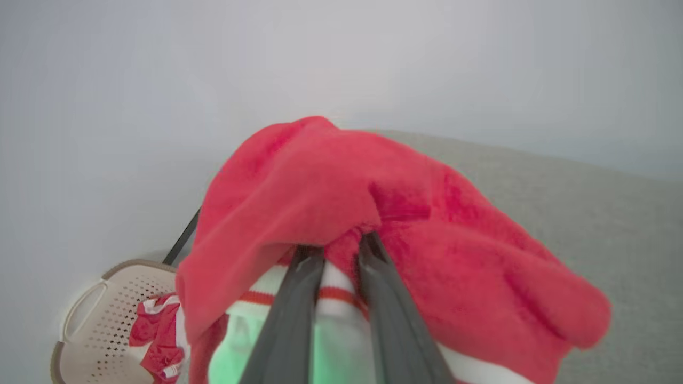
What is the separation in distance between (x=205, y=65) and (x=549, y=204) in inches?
25.49

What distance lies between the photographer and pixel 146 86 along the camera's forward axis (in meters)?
0.483

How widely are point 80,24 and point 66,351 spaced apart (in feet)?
1.775

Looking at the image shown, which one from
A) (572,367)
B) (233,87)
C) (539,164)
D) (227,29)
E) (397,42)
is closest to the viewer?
(572,367)

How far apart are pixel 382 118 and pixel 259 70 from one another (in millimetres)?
263

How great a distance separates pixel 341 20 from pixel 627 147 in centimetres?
48.6

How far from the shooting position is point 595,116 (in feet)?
1.209

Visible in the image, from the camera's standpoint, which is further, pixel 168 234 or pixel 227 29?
pixel 168 234

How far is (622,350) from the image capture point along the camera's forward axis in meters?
0.182

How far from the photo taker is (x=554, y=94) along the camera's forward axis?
1.198ft

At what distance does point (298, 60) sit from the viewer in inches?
18.31

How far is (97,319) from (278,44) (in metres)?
0.619

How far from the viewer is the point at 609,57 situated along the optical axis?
306 millimetres

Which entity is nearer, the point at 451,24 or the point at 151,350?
the point at 451,24

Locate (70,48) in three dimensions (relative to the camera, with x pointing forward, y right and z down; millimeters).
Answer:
(355, -393, -200)

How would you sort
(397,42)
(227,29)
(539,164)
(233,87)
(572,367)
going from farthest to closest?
(233,87) → (227,29) → (397,42) → (539,164) → (572,367)

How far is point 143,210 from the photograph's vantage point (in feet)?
1.804

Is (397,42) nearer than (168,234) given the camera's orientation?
Yes

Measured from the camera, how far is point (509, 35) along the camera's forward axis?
1.069 feet

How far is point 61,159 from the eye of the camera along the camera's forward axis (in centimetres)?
38.4

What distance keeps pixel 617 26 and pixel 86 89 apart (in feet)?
2.394

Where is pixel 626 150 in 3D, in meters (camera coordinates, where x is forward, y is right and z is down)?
(0.389, 0.454, -0.055)

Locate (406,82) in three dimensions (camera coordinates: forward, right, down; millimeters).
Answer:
(430, 110, -170)
